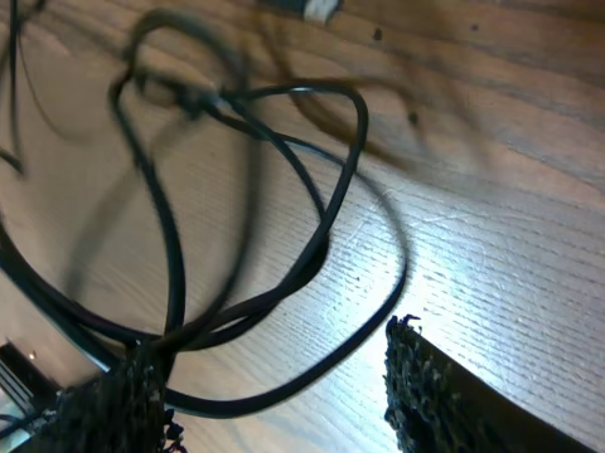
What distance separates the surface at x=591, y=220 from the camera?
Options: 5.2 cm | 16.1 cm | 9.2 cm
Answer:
16.1 cm
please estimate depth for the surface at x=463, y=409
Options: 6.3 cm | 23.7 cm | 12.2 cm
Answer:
6.3 cm
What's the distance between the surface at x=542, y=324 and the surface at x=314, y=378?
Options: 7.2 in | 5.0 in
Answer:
5.0 in
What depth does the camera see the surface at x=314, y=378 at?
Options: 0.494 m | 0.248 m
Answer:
0.248 m
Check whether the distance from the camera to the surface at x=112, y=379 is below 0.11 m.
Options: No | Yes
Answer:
Yes
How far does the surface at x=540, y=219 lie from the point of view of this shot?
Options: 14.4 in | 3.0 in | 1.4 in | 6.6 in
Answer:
6.6 in
